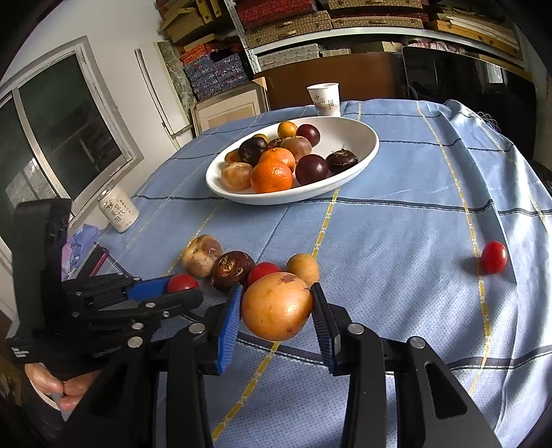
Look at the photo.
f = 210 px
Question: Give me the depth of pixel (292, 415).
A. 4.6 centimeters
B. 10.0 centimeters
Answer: B.

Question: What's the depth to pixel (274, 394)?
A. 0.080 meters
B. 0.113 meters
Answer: B.

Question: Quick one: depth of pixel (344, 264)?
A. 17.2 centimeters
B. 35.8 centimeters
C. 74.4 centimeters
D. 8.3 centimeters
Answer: A.

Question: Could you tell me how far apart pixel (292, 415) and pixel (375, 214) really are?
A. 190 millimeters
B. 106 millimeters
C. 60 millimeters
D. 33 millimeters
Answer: A.

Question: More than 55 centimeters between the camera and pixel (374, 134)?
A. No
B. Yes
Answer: A.

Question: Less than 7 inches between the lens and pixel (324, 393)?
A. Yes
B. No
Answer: A.

